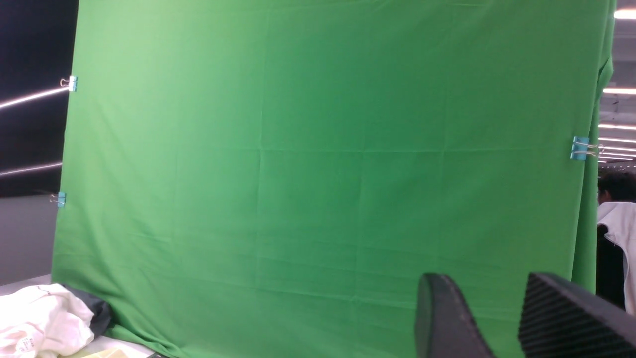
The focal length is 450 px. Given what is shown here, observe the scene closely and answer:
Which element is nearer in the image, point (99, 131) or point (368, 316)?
point (368, 316)

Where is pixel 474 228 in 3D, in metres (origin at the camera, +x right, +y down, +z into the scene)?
(0.227, 0.064, 0.698)

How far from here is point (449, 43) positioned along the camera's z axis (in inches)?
27.50

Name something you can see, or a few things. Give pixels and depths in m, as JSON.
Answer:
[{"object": "green backdrop", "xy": [318, 174], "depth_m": 0.773}]

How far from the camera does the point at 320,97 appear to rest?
76.6 cm

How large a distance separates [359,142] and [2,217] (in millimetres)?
1267

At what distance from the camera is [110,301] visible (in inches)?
37.48

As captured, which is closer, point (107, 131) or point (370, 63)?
point (370, 63)

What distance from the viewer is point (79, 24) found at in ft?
3.155

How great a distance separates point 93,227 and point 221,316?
1.161ft

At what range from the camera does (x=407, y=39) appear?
2.356 feet

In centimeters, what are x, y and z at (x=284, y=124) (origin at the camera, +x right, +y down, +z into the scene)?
(-7.5, -11.0, 78.9)

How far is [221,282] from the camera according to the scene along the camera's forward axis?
851 millimetres

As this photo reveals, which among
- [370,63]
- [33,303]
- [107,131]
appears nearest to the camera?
[370,63]

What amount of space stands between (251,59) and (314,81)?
0.129m

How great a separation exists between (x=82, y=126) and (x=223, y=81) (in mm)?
360

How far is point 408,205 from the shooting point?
0.727m

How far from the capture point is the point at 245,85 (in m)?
0.811
